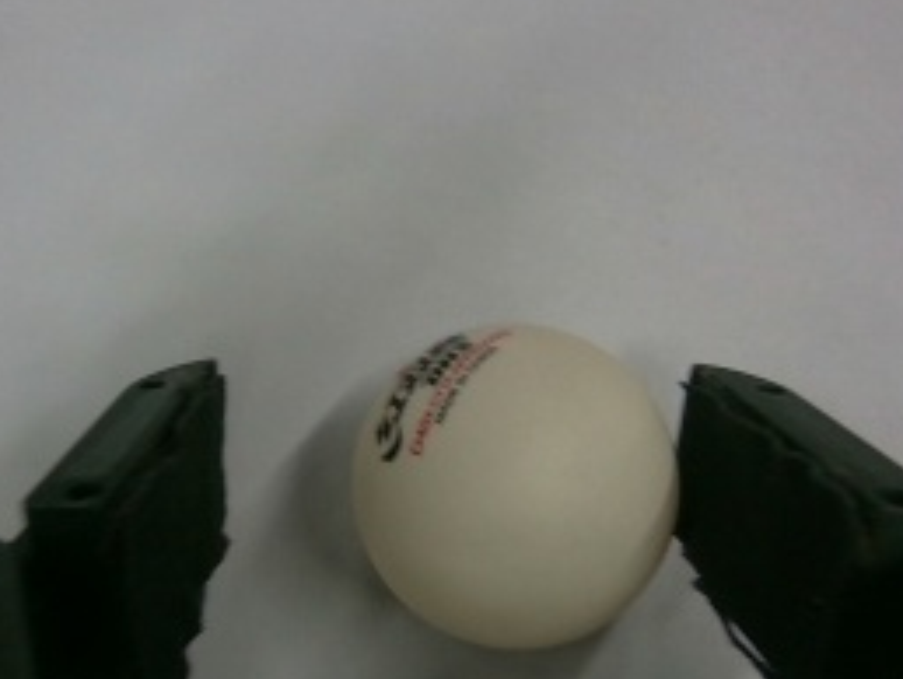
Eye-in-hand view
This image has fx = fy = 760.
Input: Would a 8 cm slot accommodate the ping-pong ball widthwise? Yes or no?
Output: Yes
